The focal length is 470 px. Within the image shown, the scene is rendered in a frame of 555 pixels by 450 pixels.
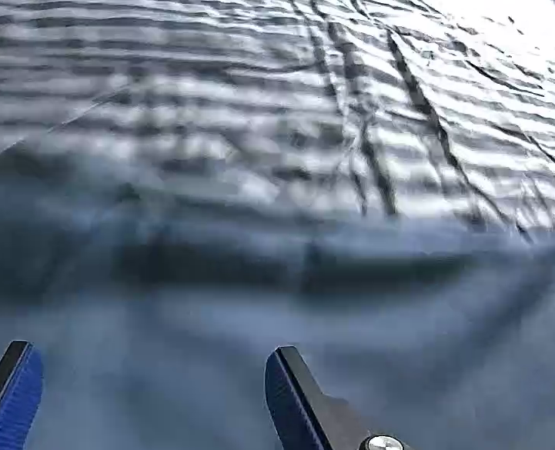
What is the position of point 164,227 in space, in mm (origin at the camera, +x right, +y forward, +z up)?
(-41, 167, -1)

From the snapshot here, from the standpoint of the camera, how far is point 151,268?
153mm

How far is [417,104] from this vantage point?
0.28 metres

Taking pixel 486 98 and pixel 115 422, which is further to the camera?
pixel 486 98

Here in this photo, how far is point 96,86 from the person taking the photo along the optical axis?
207mm

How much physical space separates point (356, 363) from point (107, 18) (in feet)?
0.73

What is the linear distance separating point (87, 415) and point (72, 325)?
2.8 centimetres

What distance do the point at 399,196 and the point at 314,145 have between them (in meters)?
0.05

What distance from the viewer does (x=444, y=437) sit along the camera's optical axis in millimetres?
152

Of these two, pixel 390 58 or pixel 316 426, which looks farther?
pixel 390 58

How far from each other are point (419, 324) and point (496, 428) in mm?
54

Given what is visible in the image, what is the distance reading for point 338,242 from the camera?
0.19 metres

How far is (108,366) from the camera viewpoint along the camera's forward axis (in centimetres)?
12.9

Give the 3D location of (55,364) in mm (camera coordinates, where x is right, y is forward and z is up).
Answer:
(-63, 123, -42)

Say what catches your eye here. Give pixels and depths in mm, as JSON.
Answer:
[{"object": "light blue pants", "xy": [75, 318], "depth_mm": 133}, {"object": "striped bedcover", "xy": [189, 11], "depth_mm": 264}]

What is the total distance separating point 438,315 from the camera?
17.9 centimetres

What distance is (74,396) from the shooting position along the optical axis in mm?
120

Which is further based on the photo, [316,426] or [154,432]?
[154,432]
